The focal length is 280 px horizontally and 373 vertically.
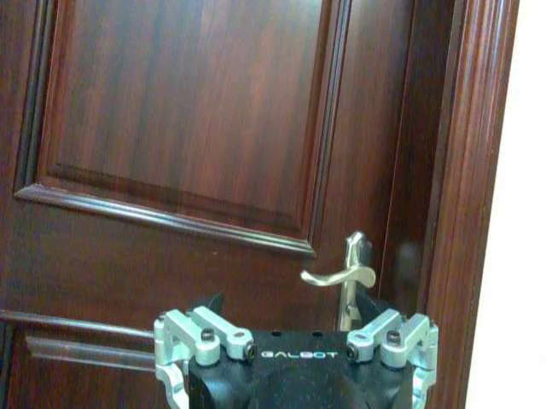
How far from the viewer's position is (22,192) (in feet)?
1.20

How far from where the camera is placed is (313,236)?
0.44m

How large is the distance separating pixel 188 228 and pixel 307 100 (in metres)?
0.23

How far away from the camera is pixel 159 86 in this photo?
1.312 ft

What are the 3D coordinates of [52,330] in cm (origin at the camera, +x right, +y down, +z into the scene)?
(-30.9, 12.5, 37.6)

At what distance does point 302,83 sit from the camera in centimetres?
43.6

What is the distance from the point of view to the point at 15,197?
1.199ft

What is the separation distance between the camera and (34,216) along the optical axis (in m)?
0.37

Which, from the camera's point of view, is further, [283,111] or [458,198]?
[283,111]

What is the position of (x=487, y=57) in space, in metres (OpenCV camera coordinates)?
(0.274, -0.148, 0.362)

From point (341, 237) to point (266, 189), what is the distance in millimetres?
134

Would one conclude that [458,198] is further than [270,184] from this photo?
No

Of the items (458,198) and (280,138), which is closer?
(458,198)

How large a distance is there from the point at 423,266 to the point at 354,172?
0.15 m

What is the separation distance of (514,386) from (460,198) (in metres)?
0.23

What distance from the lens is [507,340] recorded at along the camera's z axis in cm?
39.2

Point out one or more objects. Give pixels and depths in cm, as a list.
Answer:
- silver lever handle (341, 276): 40.3 cm

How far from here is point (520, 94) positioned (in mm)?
391
